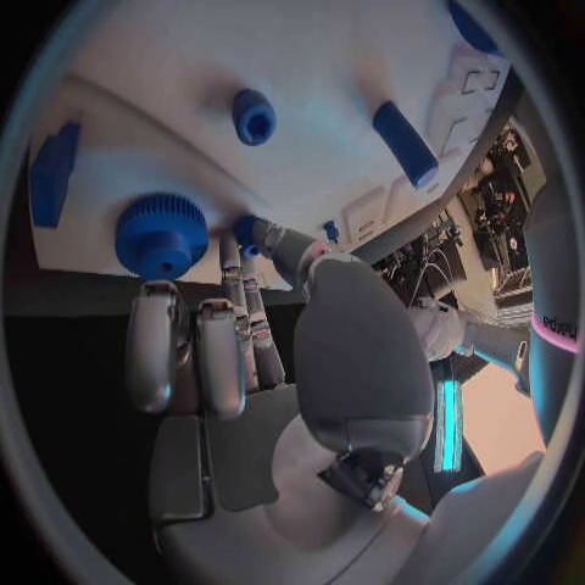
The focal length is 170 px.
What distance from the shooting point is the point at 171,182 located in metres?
0.063

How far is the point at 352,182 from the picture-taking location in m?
0.126

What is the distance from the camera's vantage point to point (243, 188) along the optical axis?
90 mm

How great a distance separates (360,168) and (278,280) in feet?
0.631

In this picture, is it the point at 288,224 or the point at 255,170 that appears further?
the point at 288,224

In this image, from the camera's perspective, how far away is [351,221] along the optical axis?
0.180 m

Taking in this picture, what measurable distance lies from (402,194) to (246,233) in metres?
0.194

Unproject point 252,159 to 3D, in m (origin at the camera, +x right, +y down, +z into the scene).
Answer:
(-0.018, -0.054, 0.072)

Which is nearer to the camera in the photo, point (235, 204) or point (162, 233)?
point (162, 233)

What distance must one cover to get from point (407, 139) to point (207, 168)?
98 millimetres

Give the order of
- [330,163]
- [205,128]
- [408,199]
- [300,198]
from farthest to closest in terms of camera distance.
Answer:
[408,199] → [300,198] → [330,163] → [205,128]

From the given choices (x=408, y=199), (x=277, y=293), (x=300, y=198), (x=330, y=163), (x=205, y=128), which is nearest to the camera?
(x=205, y=128)

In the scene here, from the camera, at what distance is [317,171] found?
0.097 m

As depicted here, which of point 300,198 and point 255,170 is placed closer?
point 255,170

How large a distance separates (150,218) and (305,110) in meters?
0.084

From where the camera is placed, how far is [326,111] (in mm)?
58

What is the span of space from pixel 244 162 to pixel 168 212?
0.044 m

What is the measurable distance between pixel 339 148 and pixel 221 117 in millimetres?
68

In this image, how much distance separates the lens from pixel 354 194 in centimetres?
14.5

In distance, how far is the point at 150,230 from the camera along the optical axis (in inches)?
2.69

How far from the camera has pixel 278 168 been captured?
85mm

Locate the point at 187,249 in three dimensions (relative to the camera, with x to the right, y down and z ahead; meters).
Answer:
(-0.061, -0.021, 0.088)

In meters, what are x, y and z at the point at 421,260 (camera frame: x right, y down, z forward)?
(0.700, -0.138, 0.694)
